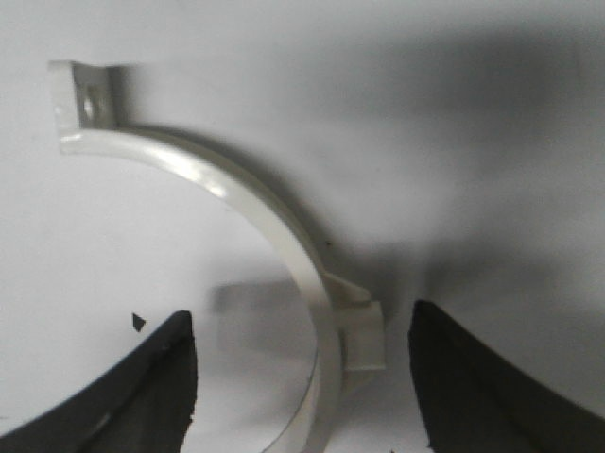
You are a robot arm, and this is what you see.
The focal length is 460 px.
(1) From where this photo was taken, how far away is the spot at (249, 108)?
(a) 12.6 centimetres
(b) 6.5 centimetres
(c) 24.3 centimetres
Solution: (a) 12.6 centimetres
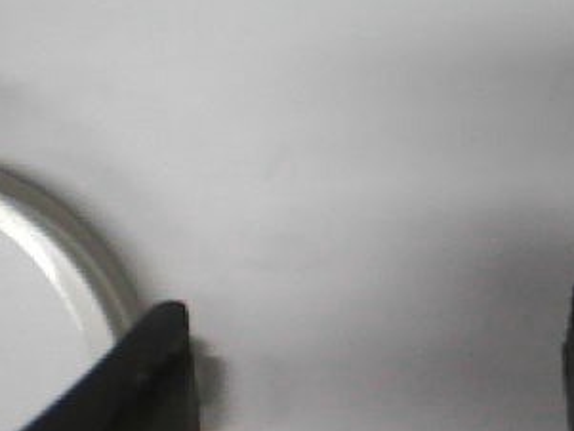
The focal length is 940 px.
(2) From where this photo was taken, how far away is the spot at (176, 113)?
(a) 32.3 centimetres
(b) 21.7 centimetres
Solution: (b) 21.7 centimetres
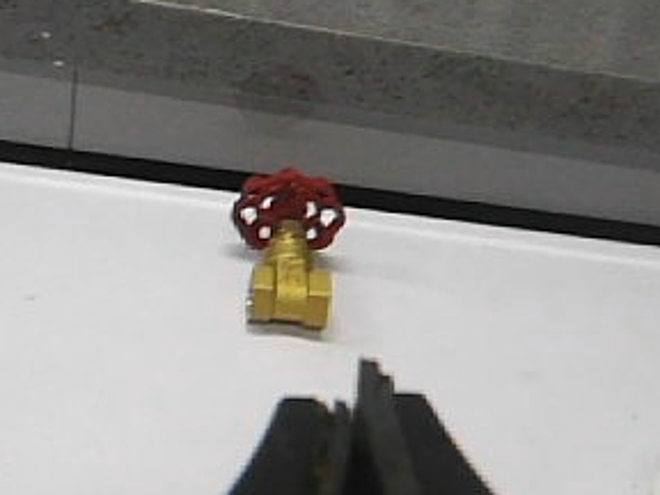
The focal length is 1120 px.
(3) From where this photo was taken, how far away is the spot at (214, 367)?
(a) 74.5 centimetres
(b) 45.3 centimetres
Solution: (b) 45.3 centimetres
